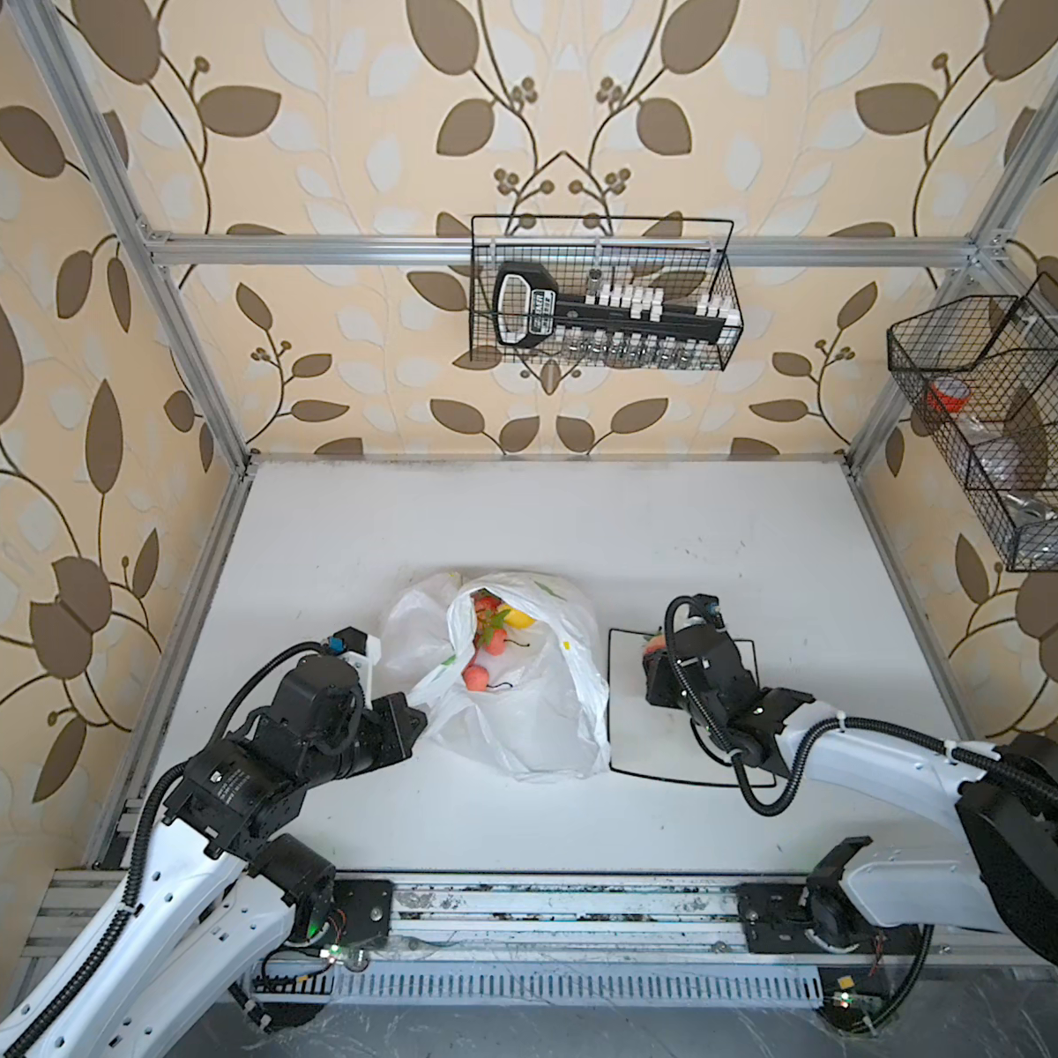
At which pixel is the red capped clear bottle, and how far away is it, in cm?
(949, 393), 89.3 cm
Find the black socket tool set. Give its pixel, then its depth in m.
(605, 321), 0.859 m
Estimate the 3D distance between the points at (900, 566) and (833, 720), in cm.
66.4
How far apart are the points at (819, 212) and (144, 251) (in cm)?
96.1
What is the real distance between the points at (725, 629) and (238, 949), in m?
0.60
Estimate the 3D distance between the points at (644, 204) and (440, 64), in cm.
31.6
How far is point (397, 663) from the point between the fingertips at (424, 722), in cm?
10.7
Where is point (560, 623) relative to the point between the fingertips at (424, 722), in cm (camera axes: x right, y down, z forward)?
15.7, -11.1, 1.5
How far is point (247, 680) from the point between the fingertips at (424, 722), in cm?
20.0
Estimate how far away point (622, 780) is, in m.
0.83
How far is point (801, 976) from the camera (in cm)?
71.8
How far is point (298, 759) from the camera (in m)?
0.54
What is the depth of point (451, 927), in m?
0.75
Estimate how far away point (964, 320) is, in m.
0.95
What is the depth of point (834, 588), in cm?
105.1
